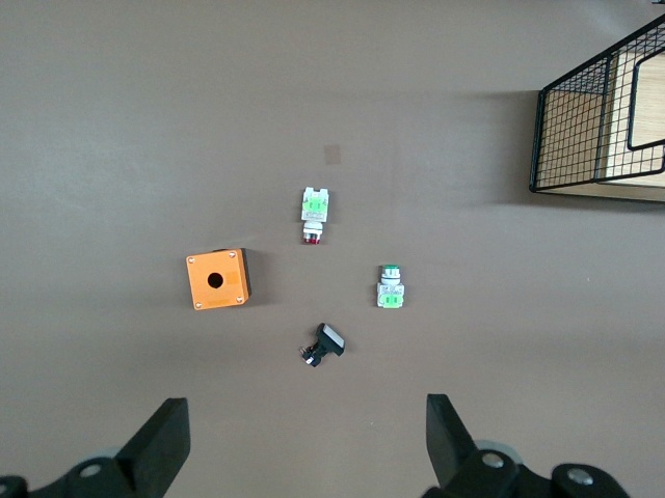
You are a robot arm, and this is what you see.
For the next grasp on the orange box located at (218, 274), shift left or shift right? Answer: left
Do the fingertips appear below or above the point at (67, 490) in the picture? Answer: above
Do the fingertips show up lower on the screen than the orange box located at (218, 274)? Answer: yes
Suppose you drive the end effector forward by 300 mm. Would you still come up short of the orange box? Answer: yes
